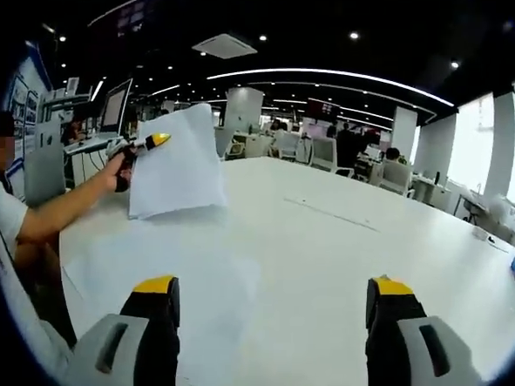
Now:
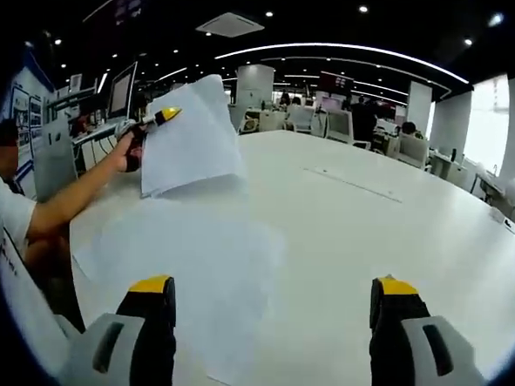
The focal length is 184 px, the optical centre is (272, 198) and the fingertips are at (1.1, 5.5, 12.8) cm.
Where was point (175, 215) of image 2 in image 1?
[160, 240]
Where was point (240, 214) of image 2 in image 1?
[221, 243]
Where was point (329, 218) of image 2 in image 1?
[306, 248]
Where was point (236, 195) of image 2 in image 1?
[218, 224]
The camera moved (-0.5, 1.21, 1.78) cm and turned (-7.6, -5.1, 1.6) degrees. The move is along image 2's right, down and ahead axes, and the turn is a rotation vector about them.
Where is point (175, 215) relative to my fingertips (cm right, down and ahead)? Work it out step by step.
Same point in image 1: (160, 240)
Lens distortion: too large to triangulate
Depth ~ 27.1 cm
Right of the camera ~ -16.0 cm
Down from the camera ~ 2.8 cm
From the fingertips = (right, down, depth) - fingertips = (-16.0, 2.8, 27.1) - (1.1, 5.5, 12.8) = (-17.1, -2.7, 14.3) cm
Is that point where the fingertips would close? no
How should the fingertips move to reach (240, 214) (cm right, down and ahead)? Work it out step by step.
Same point in image 1: (221, 243)
Lens distortion: small
Without the rotation = (221, 243) rotated by (7.6, 5.1, -1.6) degrees = (240, 218)
Shift in y = 218 - 214 = 4 px, too small to triangulate
Depth ~ 29.1 cm
Right of the camera = (x - centre x) * depth / focal length = (240 - 272) * 29.1 / 184 = -5.1 cm
Down from the camera = (y - centre y) * depth / focal length = (214 - 198) * 29.1 / 184 = 2.5 cm
From the fingertips = (right, down, depth) - fingertips = (-5.1, 2.5, 29.1) - (1.1, 5.5, 12.8) = (-6.2, -3.0, 16.3) cm
Is that point where the fingertips would close? no
